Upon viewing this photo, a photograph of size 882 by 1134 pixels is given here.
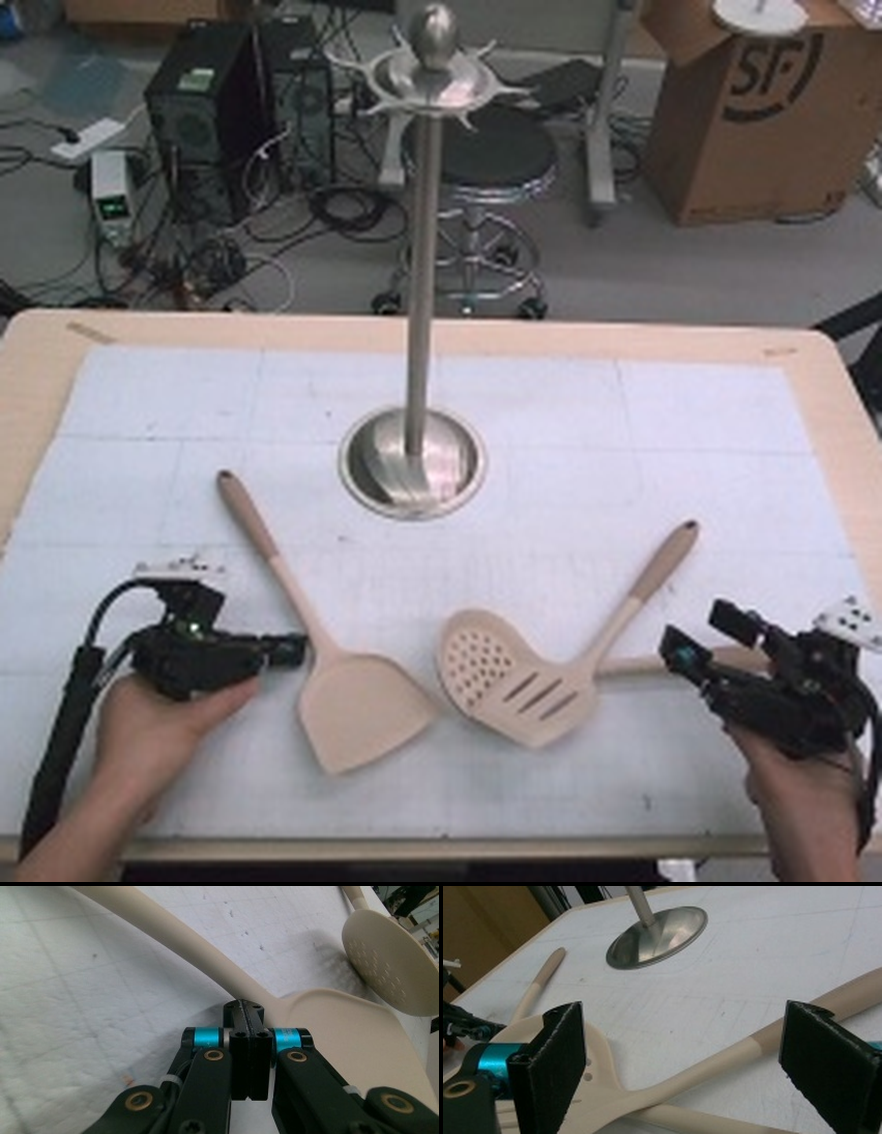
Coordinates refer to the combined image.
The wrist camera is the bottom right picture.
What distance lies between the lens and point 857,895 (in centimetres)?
28.9

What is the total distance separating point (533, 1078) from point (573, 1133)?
0.11 metres

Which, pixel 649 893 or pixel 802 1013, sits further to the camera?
pixel 649 893

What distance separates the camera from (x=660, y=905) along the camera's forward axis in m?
0.48

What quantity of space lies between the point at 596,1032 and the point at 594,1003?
0.316 feet

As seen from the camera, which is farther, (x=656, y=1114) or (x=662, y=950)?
(x=662, y=950)

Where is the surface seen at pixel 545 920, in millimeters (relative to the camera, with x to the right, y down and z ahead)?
(-859, -659, 2127)

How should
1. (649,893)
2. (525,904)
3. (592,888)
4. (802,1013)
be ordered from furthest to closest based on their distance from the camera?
1. (525,904)
2. (592,888)
3. (649,893)
4. (802,1013)

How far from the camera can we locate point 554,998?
1.261 ft

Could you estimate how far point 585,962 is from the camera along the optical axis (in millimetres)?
433

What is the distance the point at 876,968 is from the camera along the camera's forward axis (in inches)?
8.43

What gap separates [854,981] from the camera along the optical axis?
0.619 feet

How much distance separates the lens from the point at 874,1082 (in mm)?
63

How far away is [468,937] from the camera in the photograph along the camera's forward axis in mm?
1759

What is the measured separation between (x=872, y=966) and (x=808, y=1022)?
17.5cm

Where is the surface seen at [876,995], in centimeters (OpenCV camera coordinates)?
(12.9, -0.9, 18.2)

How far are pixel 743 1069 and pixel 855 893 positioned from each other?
22.7 cm

